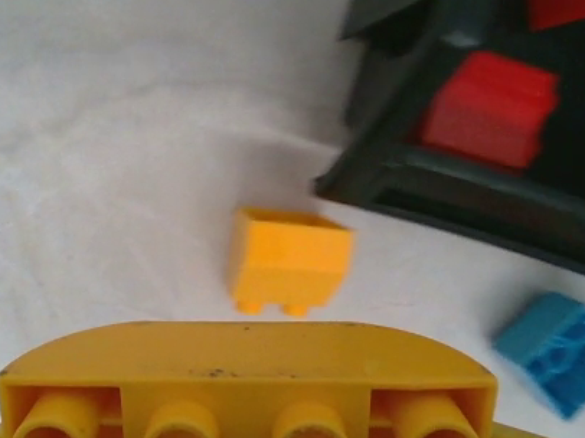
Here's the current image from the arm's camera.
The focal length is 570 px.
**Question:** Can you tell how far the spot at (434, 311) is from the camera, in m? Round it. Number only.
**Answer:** 0.21

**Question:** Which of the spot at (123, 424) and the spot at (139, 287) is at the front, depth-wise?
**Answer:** spot at (123, 424)

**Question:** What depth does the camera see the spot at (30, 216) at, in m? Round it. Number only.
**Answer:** 0.17

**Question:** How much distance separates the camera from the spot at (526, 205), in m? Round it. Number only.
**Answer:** 0.17

